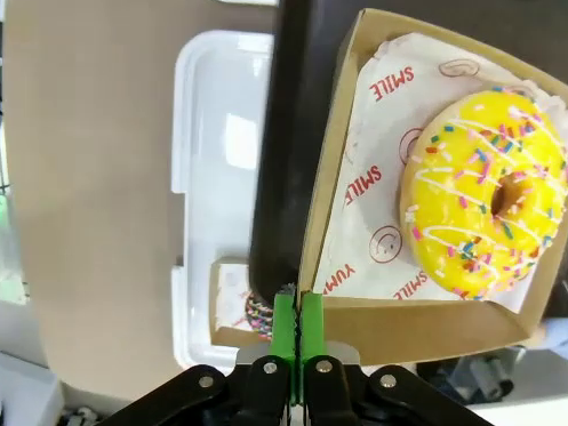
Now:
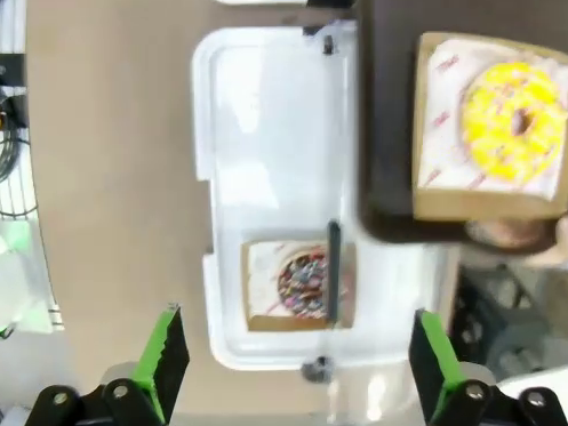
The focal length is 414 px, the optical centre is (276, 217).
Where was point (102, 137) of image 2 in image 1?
[76, 134]
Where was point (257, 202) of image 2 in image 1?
[233, 220]
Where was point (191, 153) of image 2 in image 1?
[168, 162]
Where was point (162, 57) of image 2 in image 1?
[145, 55]
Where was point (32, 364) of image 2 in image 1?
[10, 310]
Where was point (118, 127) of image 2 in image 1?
[93, 125]
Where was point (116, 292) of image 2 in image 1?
[85, 288]
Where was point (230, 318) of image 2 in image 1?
[195, 326]
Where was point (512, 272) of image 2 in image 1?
hidden
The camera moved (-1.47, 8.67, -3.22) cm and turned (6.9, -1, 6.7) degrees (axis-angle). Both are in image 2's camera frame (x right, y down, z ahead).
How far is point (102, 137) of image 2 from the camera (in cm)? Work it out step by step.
Match in image 1: (76, 134)
Lens distortion: too large to triangulate
Depth by eye ≈ 49.7 cm
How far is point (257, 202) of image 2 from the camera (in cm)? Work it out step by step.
Match in image 1: (233, 220)
Lens distortion: small
Without the rotation = (233, 220) rotated by (-6.9, 1, -6.7) degrees = (244, 275)
Parallax in y = 275 - 202 = 73 px
Pixels from centre = 275 - 217 = 58 px
Depth = (focal length · move down - pixels from centre · move ahead) / parallax = (414 · 8.67 - 58 · (-3.22)) / 73 = (3589.38 - (-186.76)) / 73 = 3776.14 / 73 = 51.7 cm
